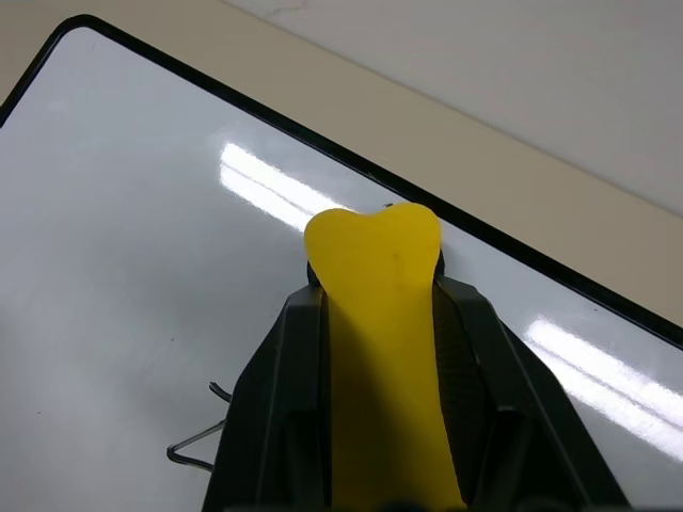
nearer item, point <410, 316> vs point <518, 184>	point <410, 316>
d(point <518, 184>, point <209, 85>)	9.9 cm
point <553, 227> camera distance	11.2 cm
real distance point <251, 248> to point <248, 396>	6.3 cm
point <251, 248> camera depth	12.2 cm
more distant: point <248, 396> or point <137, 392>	point <137, 392>
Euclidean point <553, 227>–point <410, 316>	5.0 cm
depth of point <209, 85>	13.3 cm
